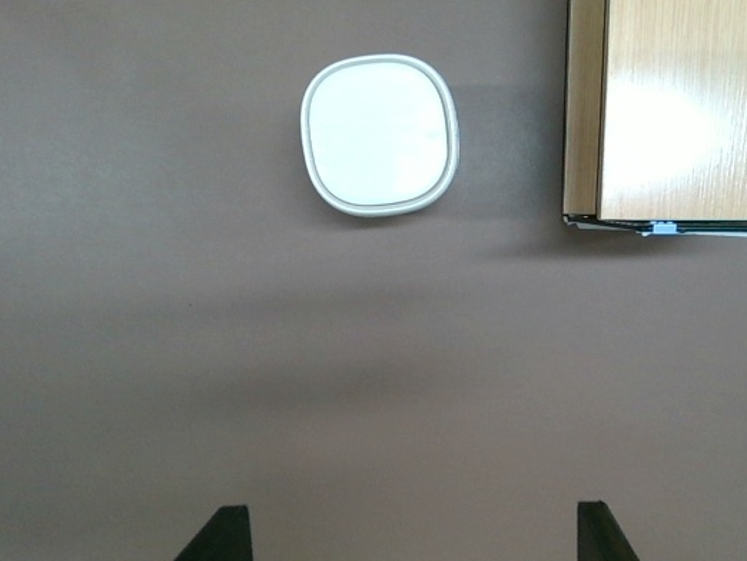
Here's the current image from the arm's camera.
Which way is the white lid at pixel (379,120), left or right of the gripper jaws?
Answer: left
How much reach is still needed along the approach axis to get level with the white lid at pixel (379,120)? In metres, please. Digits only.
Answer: 0.33
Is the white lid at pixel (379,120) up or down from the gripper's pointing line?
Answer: up
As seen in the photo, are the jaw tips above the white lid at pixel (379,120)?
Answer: no
